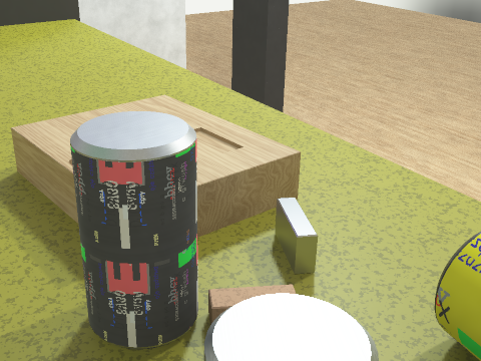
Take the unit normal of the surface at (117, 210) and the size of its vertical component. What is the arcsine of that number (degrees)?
0

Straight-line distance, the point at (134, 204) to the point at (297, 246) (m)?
0.14

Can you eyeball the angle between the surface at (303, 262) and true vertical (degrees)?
0

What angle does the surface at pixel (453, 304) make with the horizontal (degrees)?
86

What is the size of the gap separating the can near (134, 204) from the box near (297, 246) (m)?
0.07

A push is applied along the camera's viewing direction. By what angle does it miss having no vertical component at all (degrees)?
25

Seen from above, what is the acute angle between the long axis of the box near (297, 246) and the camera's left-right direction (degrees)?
79

